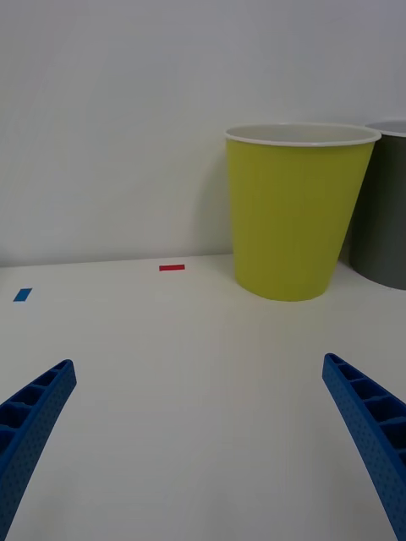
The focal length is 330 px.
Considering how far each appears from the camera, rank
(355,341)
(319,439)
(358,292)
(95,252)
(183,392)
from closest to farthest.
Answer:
1. (319,439)
2. (183,392)
3. (355,341)
4. (358,292)
5. (95,252)

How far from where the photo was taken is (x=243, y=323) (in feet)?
1.50

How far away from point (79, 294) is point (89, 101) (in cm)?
29.8

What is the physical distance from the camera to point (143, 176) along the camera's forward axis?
0.56 m

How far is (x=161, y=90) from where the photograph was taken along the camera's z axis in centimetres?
50.1

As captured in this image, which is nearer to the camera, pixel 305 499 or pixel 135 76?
pixel 305 499

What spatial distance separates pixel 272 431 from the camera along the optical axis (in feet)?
1.01

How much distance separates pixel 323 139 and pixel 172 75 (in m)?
0.25

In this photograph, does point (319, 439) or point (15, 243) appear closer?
point (319, 439)

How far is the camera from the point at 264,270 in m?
0.49

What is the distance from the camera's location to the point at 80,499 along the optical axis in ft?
0.86

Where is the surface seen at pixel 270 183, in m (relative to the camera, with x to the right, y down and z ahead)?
(0.084, -0.109, 0.407)

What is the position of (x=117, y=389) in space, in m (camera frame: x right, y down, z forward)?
(-0.091, 0.127, 0.360)

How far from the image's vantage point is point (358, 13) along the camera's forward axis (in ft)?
1.56

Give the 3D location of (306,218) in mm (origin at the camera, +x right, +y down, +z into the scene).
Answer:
(134, -69, 425)

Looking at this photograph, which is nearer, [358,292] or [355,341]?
[355,341]

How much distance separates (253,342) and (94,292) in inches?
10.67

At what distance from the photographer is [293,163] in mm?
381

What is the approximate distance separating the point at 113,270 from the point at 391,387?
17.93 inches

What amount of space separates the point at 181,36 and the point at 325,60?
0.720 feet

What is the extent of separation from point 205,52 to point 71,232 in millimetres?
366

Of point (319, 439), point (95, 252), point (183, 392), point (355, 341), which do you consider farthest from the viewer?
point (95, 252)

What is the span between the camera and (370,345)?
16.32 inches
